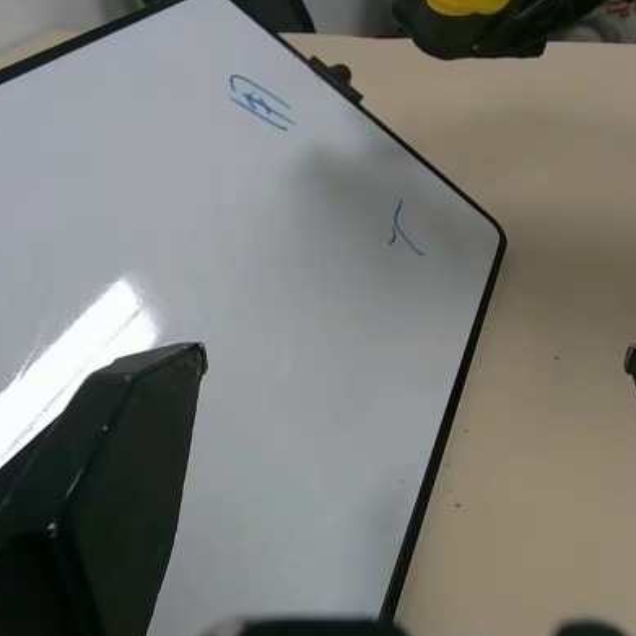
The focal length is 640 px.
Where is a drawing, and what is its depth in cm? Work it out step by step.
Location: (252, 96)
Endpoints: (229, 83), (295, 123)
Size in the image = sqrt((295 - 229)**2 + (123 - 83)**2) = 77 px
Physical size ~ 3.3 cm
Distance = focal length * physical size / size in the image = 640 * 3.3 / 77 = 27.4 cm
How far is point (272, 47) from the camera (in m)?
0.303
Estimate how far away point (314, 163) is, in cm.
28.6
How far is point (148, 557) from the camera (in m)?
0.076
